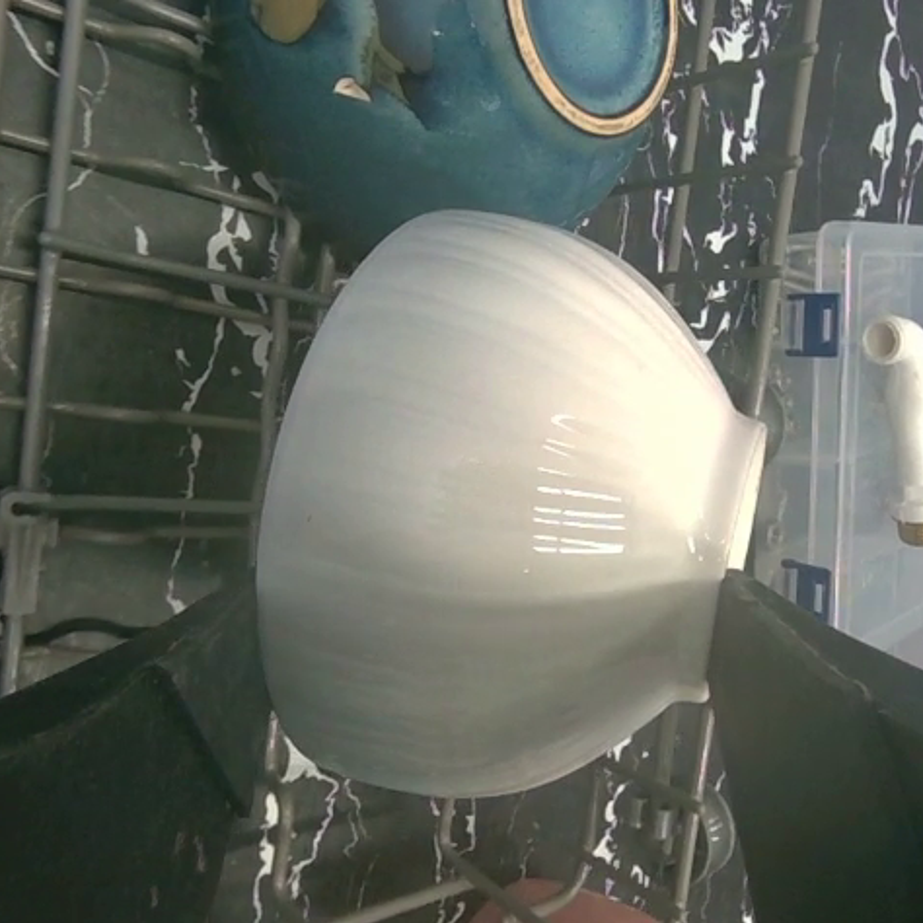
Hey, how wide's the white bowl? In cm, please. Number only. 7.2
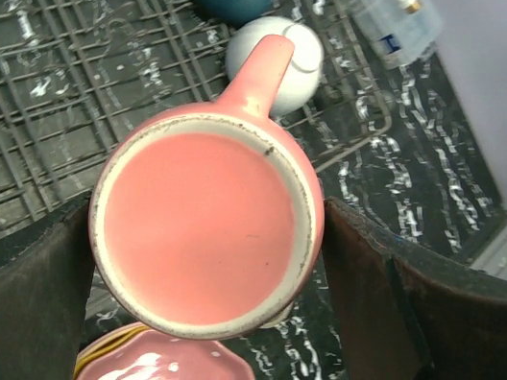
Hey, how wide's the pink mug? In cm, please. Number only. 6.1
